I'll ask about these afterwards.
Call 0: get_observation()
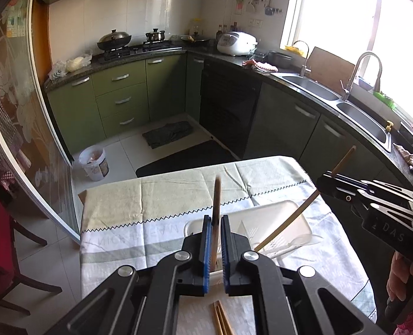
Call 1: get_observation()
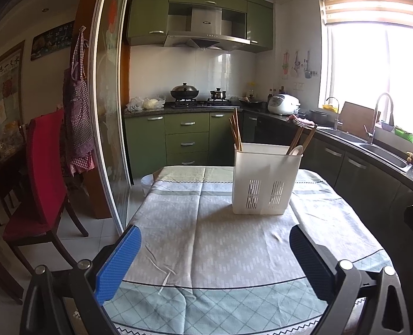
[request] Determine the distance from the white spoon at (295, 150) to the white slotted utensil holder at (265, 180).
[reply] 9.8 cm
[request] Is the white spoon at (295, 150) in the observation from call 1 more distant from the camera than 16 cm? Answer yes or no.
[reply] yes
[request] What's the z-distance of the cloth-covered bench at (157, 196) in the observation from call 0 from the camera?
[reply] 39.5 cm
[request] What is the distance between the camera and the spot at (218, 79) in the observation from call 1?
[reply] 223.9 cm
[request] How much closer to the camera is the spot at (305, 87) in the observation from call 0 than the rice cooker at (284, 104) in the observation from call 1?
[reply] 51.7 cm
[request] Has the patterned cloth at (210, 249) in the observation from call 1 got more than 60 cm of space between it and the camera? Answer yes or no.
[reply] no
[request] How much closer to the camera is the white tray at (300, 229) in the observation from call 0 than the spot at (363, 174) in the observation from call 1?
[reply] 52.0 cm
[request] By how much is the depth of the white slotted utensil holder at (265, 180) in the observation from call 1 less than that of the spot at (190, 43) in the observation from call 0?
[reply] 112.1 cm
